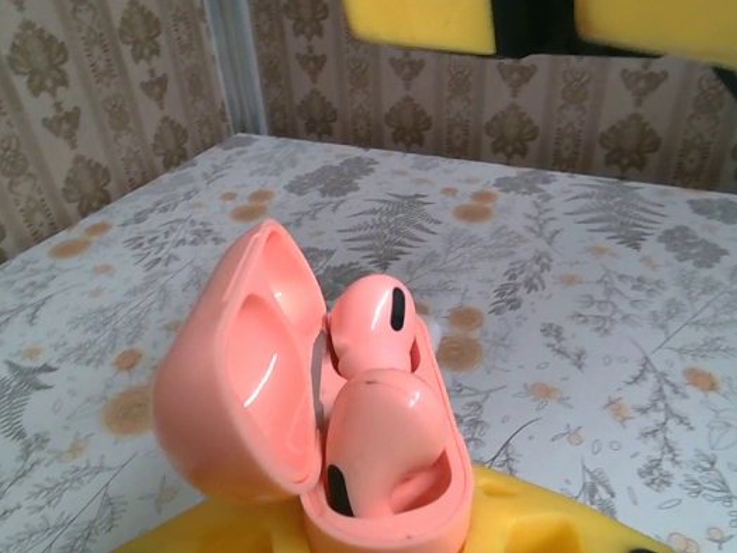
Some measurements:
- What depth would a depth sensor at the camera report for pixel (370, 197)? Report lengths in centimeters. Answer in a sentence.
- The estimated depth of pixel (370, 197) from the camera is 61.3 centimeters.
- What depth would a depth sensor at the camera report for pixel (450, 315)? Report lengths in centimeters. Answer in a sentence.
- The estimated depth of pixel (450, 315) from the camera is 42.8 centimeters.
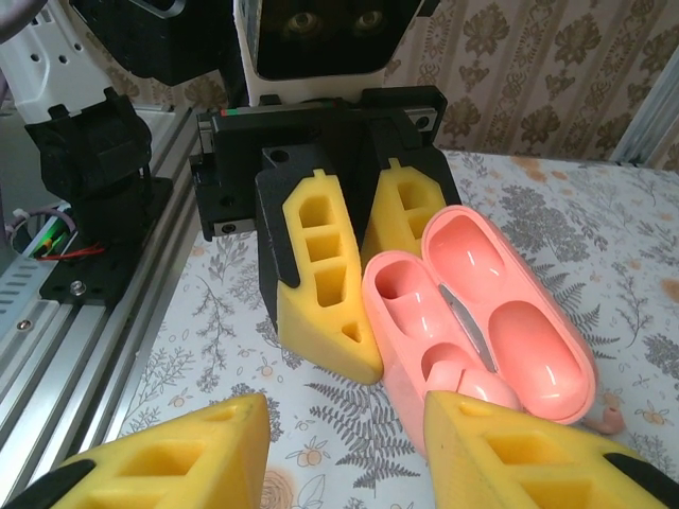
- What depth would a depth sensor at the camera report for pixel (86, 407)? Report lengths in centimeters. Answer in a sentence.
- The estimated depth of pixel (86, 407) from the camera is 31.9 centimeters.
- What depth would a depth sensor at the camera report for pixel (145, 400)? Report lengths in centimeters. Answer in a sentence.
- The estimated depth of pixel (145, 400) from the camera is 32.3 centimeters.
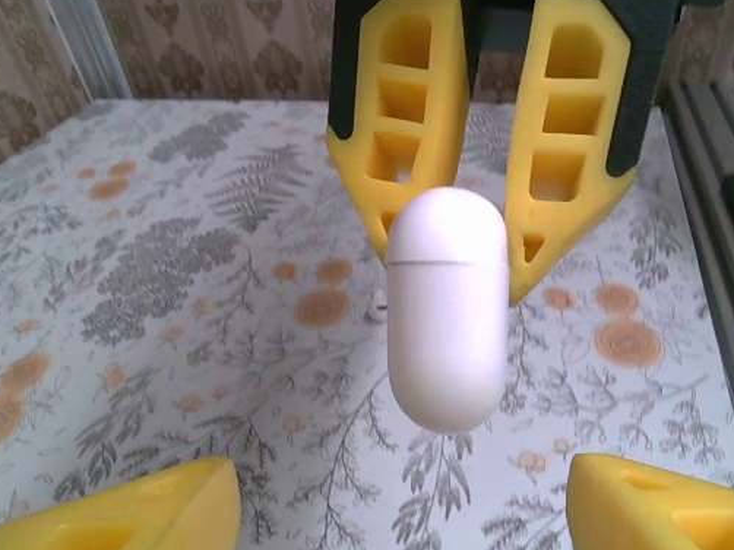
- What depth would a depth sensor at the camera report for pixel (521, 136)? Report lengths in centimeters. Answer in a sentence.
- The estimated depth of pixel (521, 136) from the camera is 11.5 centimeters.
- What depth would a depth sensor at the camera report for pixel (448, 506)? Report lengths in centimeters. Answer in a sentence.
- The estimated depth of pixel (448, 506) from the camera is 28.0 centimeters.
